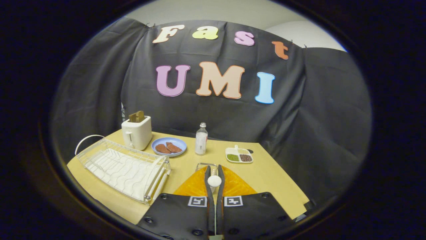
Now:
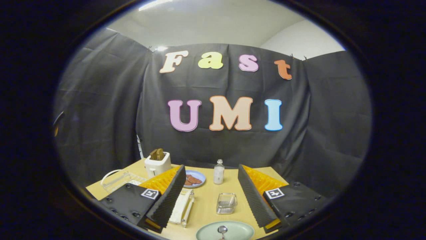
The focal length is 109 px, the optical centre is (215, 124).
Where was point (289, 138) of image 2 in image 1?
[280, 115]
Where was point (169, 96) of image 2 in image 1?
[158, 62]
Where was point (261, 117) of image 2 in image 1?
[252, 88]
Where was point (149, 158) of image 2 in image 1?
[128, 120]
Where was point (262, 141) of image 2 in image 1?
[251, 113]
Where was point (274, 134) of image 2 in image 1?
[264, 107]
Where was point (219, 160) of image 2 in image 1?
[202, 124]
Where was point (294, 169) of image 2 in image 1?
[283, 150]
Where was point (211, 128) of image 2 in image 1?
[197, 92]
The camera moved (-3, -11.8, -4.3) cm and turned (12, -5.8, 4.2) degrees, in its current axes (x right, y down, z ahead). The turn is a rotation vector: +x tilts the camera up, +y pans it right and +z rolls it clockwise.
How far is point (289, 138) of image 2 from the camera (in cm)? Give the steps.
In image 1: (280, 115)
Lens distortion: too large to triangulate
Depth ≈ 83.1 cm
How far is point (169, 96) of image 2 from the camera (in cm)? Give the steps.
In image 1: (158, 62)
Lens distortion: too large to triangulate
Depth ≈ 90.0 cm
